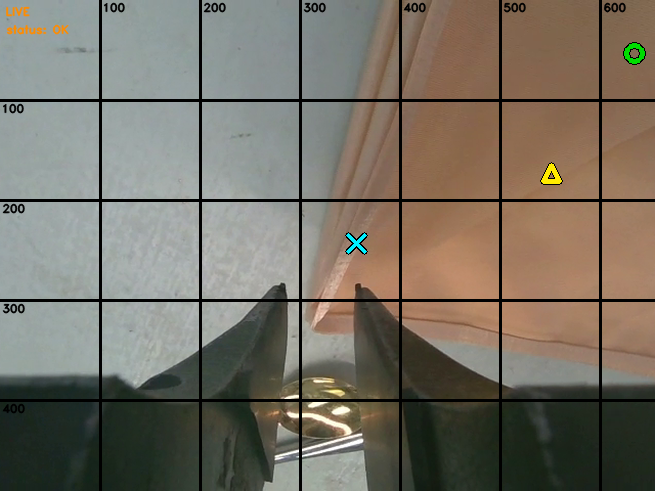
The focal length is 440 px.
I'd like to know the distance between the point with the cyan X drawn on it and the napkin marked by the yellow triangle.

7.9 cm

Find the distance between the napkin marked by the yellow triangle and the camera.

16.8 cm

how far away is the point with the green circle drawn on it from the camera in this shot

15.1 cm

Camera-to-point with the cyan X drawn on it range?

17.8 cm

